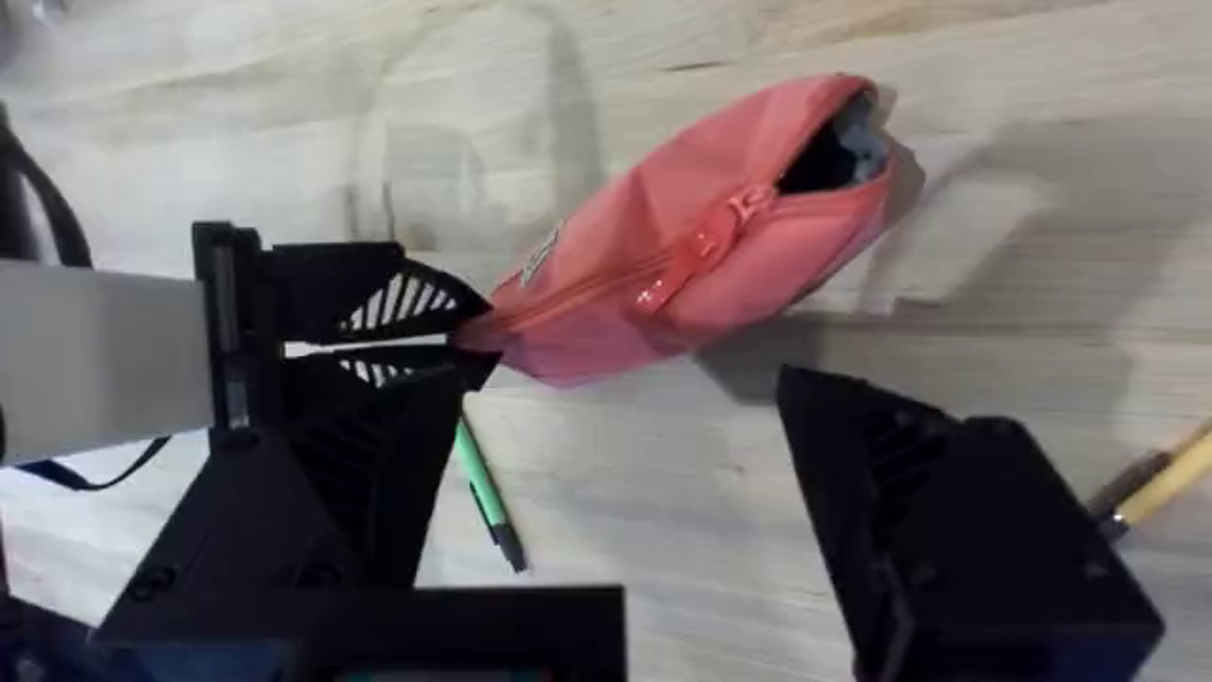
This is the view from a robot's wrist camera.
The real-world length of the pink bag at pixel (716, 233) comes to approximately 192mm.
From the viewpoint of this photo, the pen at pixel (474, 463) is 443mm away.
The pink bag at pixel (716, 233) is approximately 84mm in width.
